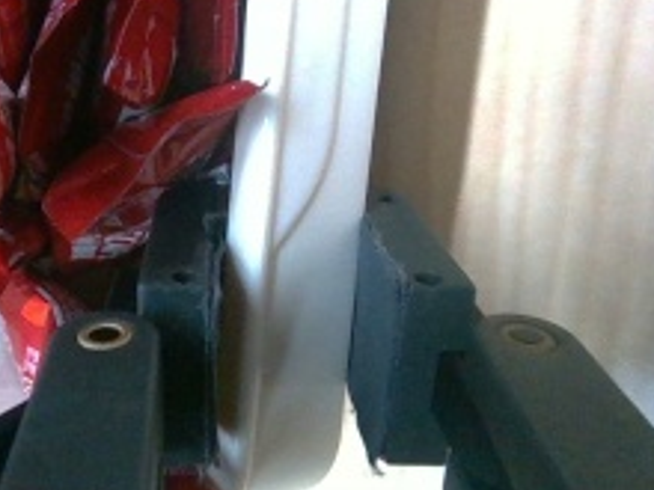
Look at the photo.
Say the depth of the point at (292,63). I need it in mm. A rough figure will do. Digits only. 84
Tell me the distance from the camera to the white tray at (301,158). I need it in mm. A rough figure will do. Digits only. 87
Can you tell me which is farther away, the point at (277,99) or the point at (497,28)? point at (497,28)
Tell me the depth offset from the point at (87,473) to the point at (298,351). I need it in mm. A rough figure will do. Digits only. 38
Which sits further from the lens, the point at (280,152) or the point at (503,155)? point at (503,155)
